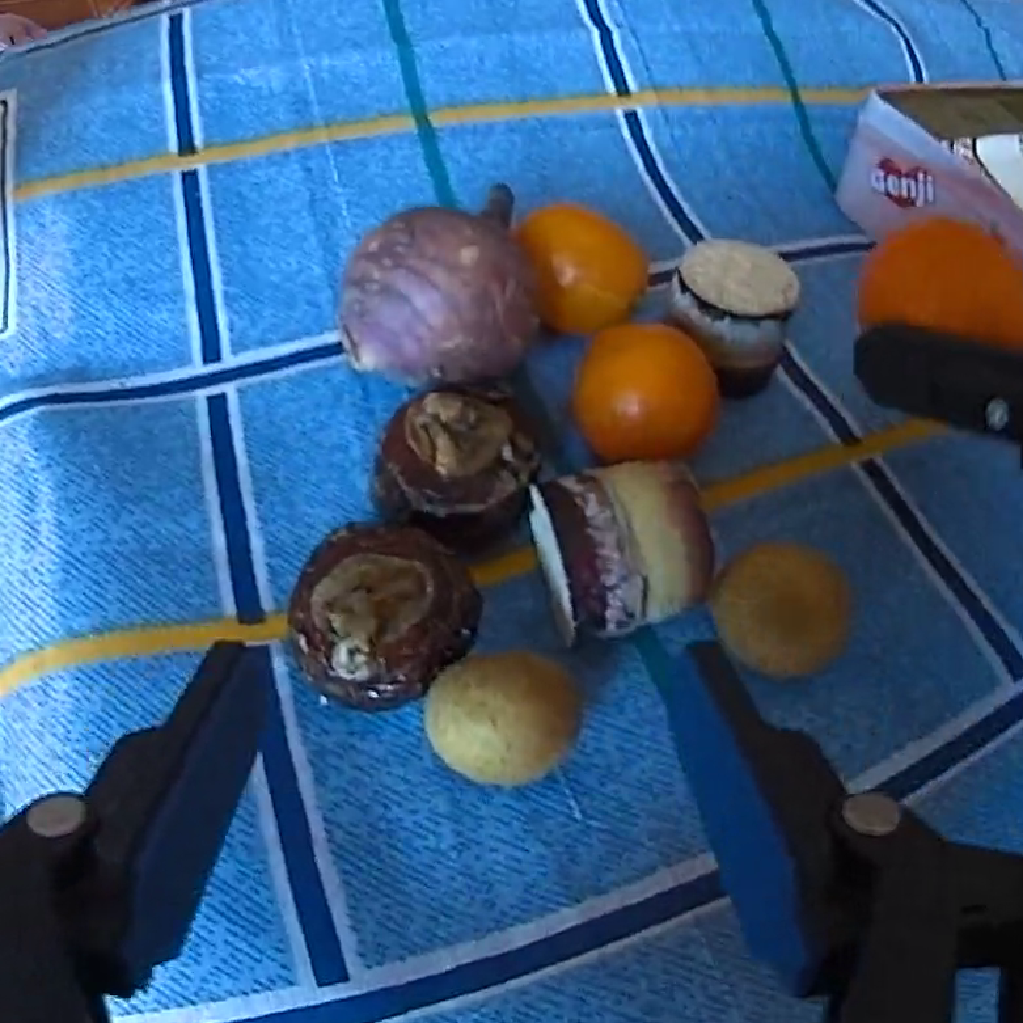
In the frame, is the brown round fruit at x=782, y=600 to the right or to the left of the small greenish-brown fruit at x=504, y=713? Return JSON.

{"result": "right"}

Is the small greenish-brown fruit at x=504, y=713 less broad than 0.04 m? Return JSON.

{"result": true}

